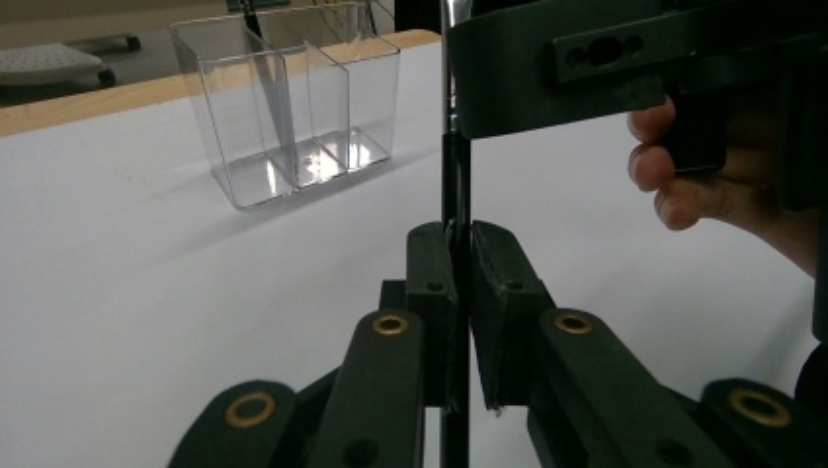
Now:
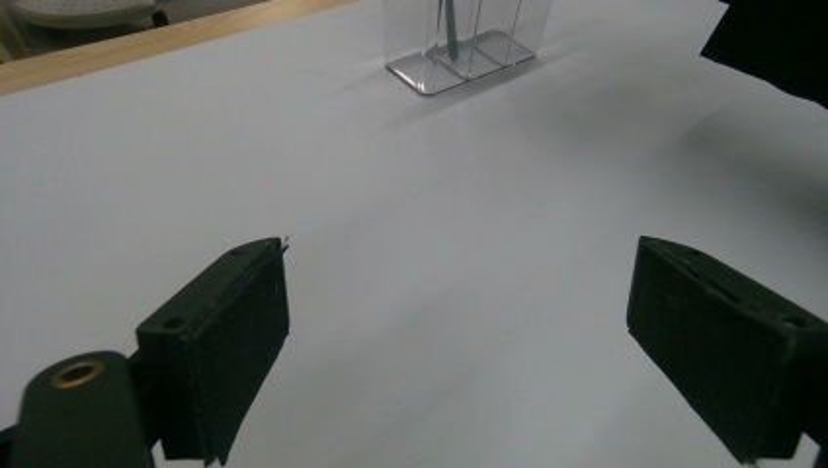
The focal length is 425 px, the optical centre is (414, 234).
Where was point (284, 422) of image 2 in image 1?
out of view
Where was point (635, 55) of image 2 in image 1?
[503, 156]
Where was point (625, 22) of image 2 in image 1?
hidden
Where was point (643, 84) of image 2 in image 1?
[502, 191]
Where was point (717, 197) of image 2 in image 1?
hidden
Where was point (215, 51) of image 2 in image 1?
[16, 147]
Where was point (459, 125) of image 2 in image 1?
[269, 246]
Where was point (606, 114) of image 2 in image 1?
hidden
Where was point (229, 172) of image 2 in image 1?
out of view
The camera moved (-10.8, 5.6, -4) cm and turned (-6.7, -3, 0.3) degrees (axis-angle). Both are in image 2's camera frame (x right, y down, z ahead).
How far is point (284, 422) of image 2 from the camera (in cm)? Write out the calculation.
Match in image 1: out of view, so can't triangulate
Depth by eye: about 17.2 cm
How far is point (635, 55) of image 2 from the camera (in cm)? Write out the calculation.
Match in image 1: (503, 156)
Lens distortion: small
Corrected for the turn = (503, 156) rotated by (6.7, 3, -0.3) degrees = (529, 101)
Shift in x = 529 - 635 = -106 px
Pixels from centre = 529 - 414 = 115 px
Depth = (focal length * move right - pixels from centre * move ahead) / shift = (425 * (-10.8) - 115 * (-4)) / (-106) = (-4590 - (-460)) / (-106) = -4130 / (-106) = 39.0 cm
